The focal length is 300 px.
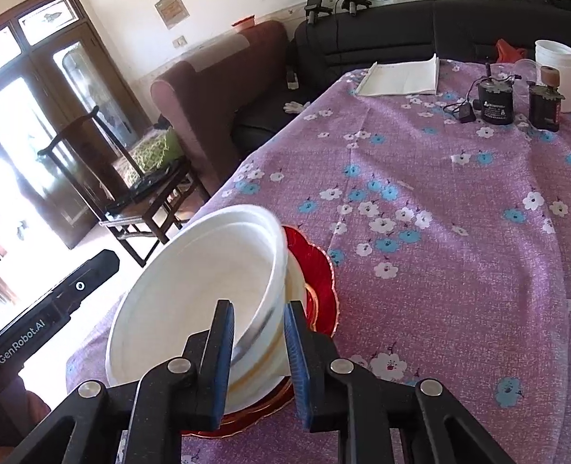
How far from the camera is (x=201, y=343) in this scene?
9.3cm

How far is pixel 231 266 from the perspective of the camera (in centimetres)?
20.3

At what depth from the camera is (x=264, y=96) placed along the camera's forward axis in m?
1.53

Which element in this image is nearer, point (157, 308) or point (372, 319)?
point (157, 308)

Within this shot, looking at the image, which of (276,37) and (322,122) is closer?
(322,122)

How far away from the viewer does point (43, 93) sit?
6.413ft

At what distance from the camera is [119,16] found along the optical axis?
204.7 cm

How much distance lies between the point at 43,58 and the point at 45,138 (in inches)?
35.14

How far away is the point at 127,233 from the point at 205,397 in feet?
4.99

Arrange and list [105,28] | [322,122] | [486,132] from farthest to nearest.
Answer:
[105,28] > [322,122] > [486,132]

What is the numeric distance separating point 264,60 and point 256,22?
46.8 cm

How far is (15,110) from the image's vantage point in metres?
1.75

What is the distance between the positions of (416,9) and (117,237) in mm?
1966

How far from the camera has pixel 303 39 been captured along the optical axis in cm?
144.2

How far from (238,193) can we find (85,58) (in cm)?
330.0

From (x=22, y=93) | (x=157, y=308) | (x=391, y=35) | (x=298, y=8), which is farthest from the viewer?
(x=22, y=93)

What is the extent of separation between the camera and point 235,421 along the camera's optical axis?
0.15 meters

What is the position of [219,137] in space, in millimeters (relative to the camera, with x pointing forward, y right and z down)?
(1427, -331, -480)

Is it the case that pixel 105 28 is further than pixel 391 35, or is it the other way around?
pixel 105 28

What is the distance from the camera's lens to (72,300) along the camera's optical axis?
0.14m

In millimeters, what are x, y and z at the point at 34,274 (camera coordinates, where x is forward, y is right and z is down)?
(2258, -2612, 462)

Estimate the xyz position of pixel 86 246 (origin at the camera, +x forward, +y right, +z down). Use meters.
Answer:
(2.344, -1.870, 0.135)

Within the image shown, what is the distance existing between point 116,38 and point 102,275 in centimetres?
343.4
